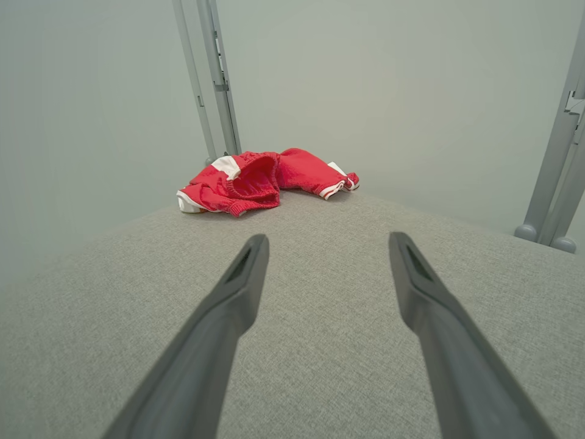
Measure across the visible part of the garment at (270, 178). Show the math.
True size ≈ 26.0 cm
Opposite edges: (177, 196), (337, 166)
Size in pixels = √((337 - 177)² + (196 - 166)²) = 163 px
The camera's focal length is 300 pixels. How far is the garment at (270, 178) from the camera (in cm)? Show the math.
Depth = focal length × true size / size in pixels = 300 × 26.0 / 163 = 47.9 cm
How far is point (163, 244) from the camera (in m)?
0.390
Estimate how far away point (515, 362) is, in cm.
21.0
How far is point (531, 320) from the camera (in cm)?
24.2
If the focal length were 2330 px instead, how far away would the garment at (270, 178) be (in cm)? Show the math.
Depth = focal length × true size / size in pixels = 2330 × 26.0 / 163 = 371.7 cm
